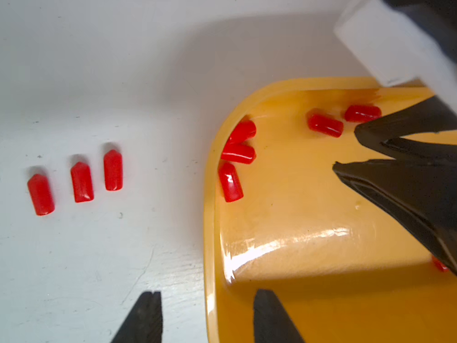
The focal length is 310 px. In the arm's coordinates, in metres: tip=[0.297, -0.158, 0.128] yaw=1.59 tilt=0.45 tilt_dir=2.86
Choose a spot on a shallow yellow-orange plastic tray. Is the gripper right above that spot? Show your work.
Shallow yellow-orange plastic tray: at (393, 332)
Spot straight below the gripper: (186, 202)
Gap right in the picture ≈ 0.133 m
Gap up in the picture ≈ -0.078 m
Picture right, in the arm's axes = (cos(yaw), sin(yaw)) = (cos(1.59), sin(1.59)) = (-0.019, 1.000)
Picture up, in the arm's axes = (-sin(yaw), cos(yaw)) = (-1.000, -0.019)
Move = gap right × picture right + gap up × picture up = 0.133 × (-0.019, 1.000) + (-0.078) × (-1.000, -0.019) = (0.075, 0.134) m
Target = tip + move = (0.297, -0.158) + (0.075, 0.134) = (0.372, -0.024) m
Distance to move = √(0.075² + 0.134²) = 0.154 m
Lined up (within 0.02 m)? 0.154 ≥ 0.02, so no
